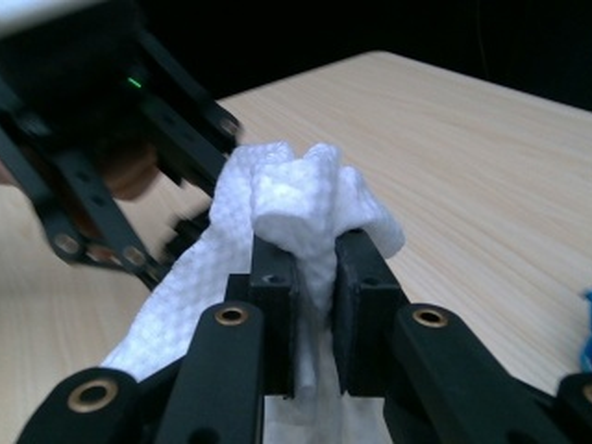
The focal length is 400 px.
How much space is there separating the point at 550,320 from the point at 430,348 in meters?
0.223

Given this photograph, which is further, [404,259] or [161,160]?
[404,259]

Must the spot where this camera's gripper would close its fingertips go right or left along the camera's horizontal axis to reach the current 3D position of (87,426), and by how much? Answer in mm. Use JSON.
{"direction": "left", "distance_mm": 26}

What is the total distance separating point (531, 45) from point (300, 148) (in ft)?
4.367

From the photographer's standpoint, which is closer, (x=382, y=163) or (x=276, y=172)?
(x=276, y=172)

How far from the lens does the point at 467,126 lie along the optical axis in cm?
42.5

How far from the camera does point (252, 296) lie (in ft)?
0.240

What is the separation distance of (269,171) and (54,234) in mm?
86

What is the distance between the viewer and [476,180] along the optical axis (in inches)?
13.88

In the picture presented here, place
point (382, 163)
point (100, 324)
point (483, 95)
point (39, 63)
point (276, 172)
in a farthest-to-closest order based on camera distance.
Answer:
point (483, 95)
point (382, 163)
point (100, 324)
point (39, 63)
point (276, 172)

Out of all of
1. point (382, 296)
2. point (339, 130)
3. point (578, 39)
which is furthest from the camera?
point (578, 39)

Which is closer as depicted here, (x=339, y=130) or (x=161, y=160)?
(x=161, y=160)

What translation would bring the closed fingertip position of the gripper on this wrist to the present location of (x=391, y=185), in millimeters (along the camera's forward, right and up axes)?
(243, 81, 38)

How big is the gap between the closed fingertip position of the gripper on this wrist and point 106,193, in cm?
7.4

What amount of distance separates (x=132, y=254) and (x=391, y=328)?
0.318ft

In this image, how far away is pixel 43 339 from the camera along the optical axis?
25.1 centimetres

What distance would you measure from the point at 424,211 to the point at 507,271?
7.6 cm

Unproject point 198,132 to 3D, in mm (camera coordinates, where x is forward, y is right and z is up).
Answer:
(167, -41, 38)

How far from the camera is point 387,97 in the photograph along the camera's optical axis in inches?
19.58

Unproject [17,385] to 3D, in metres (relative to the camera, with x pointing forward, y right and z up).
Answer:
(0.226, -0.166, -0.098)

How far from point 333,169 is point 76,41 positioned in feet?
0.316

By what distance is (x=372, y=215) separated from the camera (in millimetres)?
98

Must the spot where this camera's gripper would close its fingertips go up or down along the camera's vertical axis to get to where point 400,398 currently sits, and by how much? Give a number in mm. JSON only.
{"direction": "down", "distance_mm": 23}

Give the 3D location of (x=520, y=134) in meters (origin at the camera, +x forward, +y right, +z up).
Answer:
(0.405, 0.217, 0.085)

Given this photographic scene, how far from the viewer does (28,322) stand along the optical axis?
10.33 inches

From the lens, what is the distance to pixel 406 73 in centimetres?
55.6

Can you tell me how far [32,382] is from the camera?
8.98 inches
